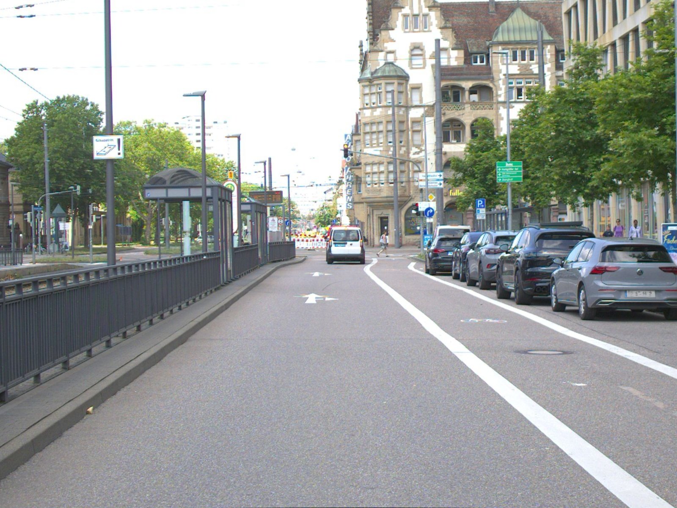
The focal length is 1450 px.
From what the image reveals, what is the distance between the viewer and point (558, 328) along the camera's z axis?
23.6 meters

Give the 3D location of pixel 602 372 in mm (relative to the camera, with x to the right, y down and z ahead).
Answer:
(2937, 1307, 16123)

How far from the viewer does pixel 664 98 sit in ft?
119

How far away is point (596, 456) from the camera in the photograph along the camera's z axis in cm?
1002

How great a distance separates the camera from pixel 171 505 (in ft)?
26.9

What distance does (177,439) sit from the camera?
425 inches

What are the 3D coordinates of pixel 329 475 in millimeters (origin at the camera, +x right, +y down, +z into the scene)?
(-54, 1396, 9209)

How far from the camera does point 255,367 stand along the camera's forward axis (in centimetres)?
1651

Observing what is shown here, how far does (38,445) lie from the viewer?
9686 mm

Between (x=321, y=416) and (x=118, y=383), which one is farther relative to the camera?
(x=118, y=383)

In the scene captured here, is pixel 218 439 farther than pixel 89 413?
No

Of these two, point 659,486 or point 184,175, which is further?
point 184,175

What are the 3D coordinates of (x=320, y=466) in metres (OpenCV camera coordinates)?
(-0.12, 1.40, 9.60)

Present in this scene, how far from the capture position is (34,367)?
12375 millimetres

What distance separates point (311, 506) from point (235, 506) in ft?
1.46

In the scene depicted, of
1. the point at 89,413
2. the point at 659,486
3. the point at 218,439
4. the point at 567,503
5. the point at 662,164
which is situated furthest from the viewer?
the point at 662,164

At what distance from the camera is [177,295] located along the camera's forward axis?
76.5 ft

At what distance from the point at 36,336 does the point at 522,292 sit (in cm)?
2178

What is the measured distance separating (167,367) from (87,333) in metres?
1.71

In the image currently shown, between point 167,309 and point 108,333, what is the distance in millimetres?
5618

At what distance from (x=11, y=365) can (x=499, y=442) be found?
394 cm

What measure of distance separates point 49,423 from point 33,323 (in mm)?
1916

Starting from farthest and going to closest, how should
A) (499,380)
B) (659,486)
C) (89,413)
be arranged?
(499,380)
(89,413)
(659,486)
